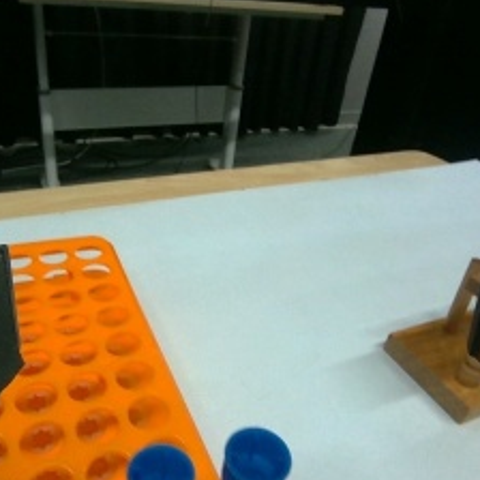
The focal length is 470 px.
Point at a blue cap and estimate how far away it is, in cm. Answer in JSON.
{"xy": [258, 455], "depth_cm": 11.5}
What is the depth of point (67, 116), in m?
1.75
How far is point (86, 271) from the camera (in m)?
0.29
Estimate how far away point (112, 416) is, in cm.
20.3
